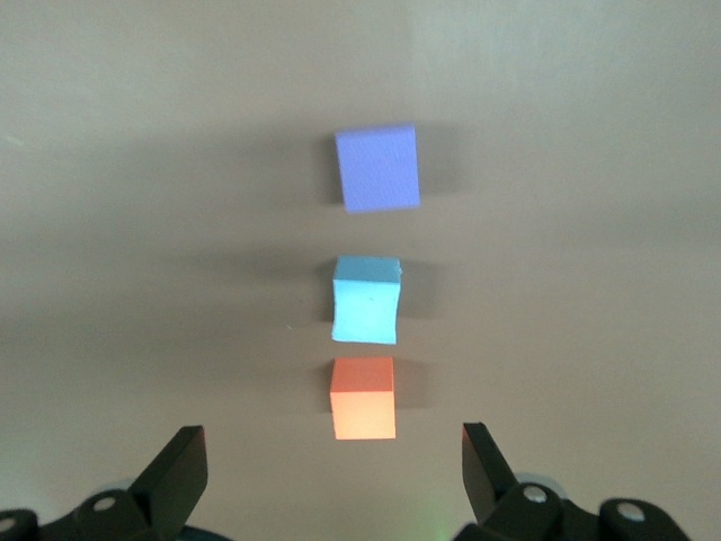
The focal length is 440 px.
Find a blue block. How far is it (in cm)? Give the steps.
Position in the image: (366, 282)
Endpoints: (363, 341), (368, 257)
Span in the image = sqrt((368 - 363)^2 + (341 - 257)^2) = 84 px
True span: about 8.3 cm
Distance from the camera = focal length * true span / span in the image = 440 * 8.3 / 84 = 43.5 cm
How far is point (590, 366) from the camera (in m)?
0.465
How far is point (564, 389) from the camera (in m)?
0.480
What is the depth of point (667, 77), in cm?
35.1
